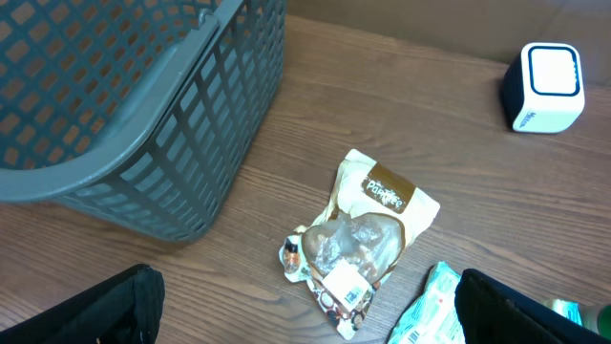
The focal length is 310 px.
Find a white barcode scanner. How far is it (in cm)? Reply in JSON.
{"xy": [544, 99], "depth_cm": 47.0}
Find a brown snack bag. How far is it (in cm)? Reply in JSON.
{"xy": [340, 253], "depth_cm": 39.0}
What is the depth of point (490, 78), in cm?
57.7
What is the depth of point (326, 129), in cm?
52.7
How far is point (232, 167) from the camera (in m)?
0.411
